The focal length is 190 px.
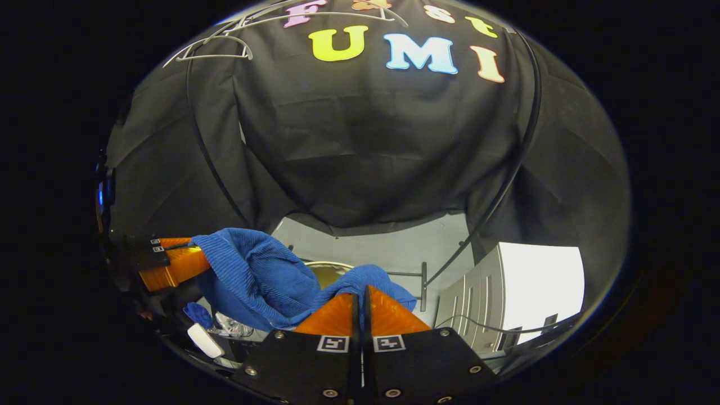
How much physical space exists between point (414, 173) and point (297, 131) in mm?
654

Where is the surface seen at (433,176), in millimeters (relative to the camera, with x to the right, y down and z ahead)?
(402, -193, 934)

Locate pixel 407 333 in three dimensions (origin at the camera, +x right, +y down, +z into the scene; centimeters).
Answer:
(2.6, 8.0, 7.4)

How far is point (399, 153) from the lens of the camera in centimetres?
84.1

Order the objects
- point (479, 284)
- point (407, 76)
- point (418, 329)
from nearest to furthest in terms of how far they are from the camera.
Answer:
point (418, 329)
point (479, 284)
point (407, 76)

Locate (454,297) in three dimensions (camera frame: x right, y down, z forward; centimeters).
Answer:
(36.1, 40.1, 54.8)

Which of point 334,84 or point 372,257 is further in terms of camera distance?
point 372,257

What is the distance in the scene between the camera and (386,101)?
27.08 inches

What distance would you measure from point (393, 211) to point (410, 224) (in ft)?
0.492

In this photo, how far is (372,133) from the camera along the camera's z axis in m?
0.788

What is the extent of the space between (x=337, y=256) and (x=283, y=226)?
1.437ft

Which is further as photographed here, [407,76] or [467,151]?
[467,151]

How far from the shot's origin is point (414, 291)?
0.785 m

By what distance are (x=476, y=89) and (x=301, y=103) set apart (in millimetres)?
874

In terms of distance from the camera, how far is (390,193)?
98.0 centimetres

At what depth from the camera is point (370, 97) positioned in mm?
680

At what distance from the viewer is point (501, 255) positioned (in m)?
0.346

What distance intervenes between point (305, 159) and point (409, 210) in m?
0.681

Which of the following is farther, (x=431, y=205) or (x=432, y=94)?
(x=431, y=205)

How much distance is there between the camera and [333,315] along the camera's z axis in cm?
9.7

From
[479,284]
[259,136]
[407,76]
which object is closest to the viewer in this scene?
[479,284]

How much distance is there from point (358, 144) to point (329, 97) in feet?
0.990

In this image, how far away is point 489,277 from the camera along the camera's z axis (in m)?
0.371
